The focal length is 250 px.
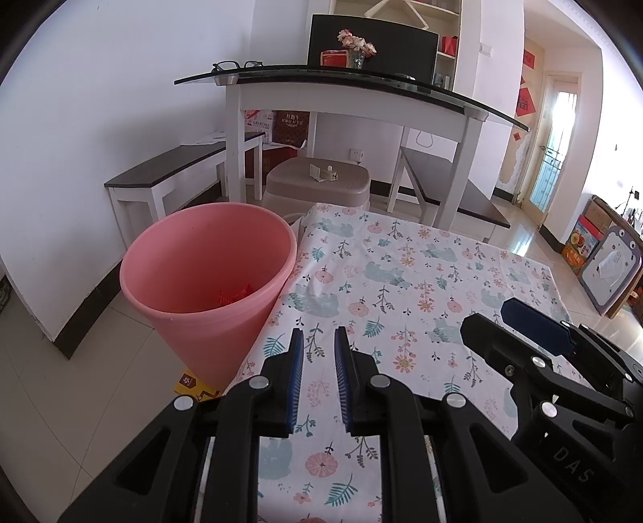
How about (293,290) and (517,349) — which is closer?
(517,349)

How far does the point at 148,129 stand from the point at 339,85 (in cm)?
87.8

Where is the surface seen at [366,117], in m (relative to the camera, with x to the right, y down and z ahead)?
(0.105, -0.356, 0.477)

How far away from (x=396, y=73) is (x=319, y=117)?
2.065ft

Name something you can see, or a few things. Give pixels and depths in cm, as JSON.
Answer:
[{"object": "beige stool", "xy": [318, 181], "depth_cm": 57.8}, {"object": "floral cloth", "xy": [402, 282], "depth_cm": 31.1}, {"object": "pink bin", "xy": [209, 282], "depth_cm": 38.6}, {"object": "yellow card", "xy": [193, 386], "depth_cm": 35.9}]

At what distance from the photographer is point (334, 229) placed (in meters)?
0.386

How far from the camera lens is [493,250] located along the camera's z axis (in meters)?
0.385

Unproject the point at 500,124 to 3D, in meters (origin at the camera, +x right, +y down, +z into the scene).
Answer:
(1.290, -1.064, 1.173)

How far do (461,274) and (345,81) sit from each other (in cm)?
45.4

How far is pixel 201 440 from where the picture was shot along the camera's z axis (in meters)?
0.060

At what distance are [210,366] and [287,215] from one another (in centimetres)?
41.5

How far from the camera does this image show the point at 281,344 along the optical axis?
8.63 inches

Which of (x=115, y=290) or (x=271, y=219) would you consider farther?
(x=115, y=290)

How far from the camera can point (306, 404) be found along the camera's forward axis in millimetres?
183

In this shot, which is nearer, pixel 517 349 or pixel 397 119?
pixel 517 349

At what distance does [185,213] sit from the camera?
32.2cm

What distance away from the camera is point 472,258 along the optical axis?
0.371m

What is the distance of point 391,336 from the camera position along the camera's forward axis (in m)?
0.244
